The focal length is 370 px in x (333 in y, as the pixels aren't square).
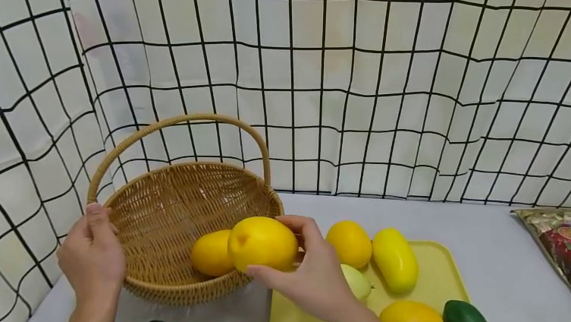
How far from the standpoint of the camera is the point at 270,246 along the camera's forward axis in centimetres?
42.3

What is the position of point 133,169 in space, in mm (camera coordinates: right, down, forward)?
(-300, 18, 764)

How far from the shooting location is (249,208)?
0.679m

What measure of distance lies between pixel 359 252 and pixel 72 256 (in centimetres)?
39.2

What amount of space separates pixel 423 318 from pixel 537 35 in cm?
49.7

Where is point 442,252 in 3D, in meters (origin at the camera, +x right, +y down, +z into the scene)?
(0.274, 0.177, 0.627)

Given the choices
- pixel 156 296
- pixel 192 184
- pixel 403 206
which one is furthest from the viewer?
pixel 403 206

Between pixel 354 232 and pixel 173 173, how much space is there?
0.332 metres

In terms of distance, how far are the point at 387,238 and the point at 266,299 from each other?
0.219 m

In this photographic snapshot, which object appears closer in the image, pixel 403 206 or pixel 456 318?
pixel 456 318

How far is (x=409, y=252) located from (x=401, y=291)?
0.217ft

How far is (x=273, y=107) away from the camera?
0.676 meters

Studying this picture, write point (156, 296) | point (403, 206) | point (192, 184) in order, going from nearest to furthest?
point (156, 296), point (192, 184), point (403, 206)

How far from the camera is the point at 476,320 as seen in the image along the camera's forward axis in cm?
49.5

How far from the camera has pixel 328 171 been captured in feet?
2.456

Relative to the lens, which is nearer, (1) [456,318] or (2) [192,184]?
(1) [456,318]

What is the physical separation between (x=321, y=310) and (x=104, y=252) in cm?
25.8

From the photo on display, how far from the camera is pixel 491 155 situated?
2.243 ft

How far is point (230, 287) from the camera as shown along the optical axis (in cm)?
48.9

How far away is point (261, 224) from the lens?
17.33 inches

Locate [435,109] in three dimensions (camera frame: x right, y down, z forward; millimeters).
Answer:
(272, -103, 644)

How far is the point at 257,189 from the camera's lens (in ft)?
2.078
